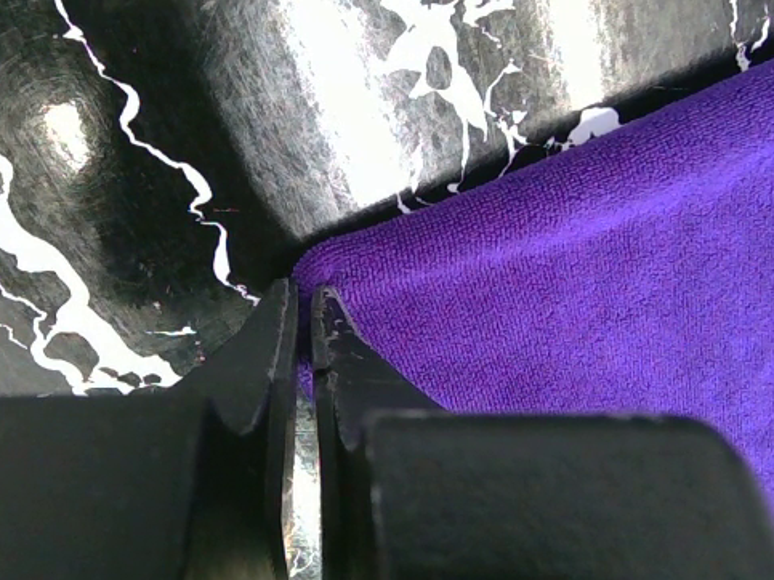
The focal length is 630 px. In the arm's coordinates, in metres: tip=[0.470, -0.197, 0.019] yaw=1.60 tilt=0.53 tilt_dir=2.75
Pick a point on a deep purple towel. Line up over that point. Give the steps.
Deep purple towel: at (638, 271)
Where the gripper would land: (306, 301)
Gap right in the picture ≈ 0.090 m
Gap up in the picture ≈ 0.000 m
Picture right, in the arm's axes = (cos(yaw), sin(yaw)) = (cos(1.60), sin(1.60)) = (-0.029, 1.000)
Picture up, in the arm's axes = (-sin(yaw), cos(yaw)) = (-1.000, -0.029)
Move = gap right · picture right + gap up · picture up = 0.090 · (-0.029, 1.000) + 0.000 · (-1.000, -0.029) = (-0.003, 0.090) m
Goal = tip + move = (0.470, -0.197) + (-0.003, 0.090) = (0.467, -0.107) m
Length of the move = √((-0.003)² + 0.090²) = 0.090 m
Lined up before moving (within 0.02 m)? 0.090 ≥ 0.02, so no
